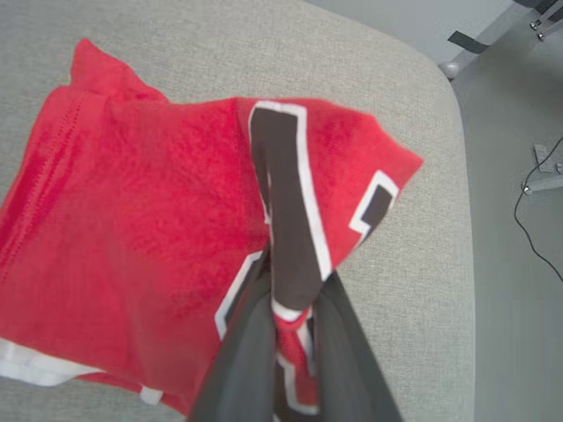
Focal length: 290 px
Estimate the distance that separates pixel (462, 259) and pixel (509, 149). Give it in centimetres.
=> about 103.0 cm
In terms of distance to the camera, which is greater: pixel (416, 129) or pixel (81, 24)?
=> pixel (416, 129)
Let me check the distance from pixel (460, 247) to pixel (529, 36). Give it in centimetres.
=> about 154.2 cm
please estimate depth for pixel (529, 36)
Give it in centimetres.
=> about 119.7 cm
